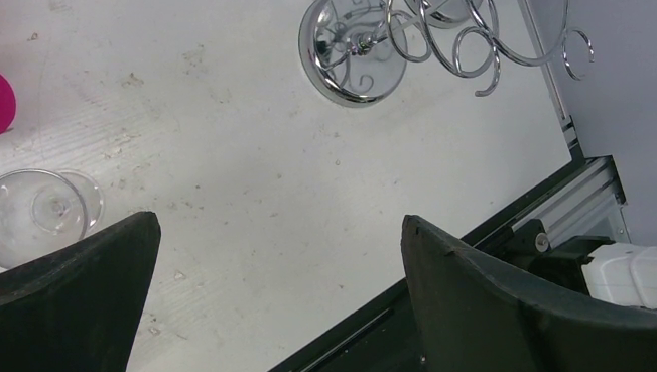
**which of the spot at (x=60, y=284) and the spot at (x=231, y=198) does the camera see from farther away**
the spot at (x=231, y=198)

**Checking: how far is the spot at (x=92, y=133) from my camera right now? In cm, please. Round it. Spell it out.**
forty-one centimetres

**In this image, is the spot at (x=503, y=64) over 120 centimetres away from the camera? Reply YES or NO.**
NO

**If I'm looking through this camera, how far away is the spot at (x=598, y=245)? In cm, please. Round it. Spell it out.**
fifty-six centimetres

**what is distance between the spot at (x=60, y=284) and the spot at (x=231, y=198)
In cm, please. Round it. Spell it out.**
forty centimetres

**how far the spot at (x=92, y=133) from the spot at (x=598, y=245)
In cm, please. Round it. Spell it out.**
fifty-nine centimetres

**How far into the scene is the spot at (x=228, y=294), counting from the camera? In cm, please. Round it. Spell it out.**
forty-seven centimetres

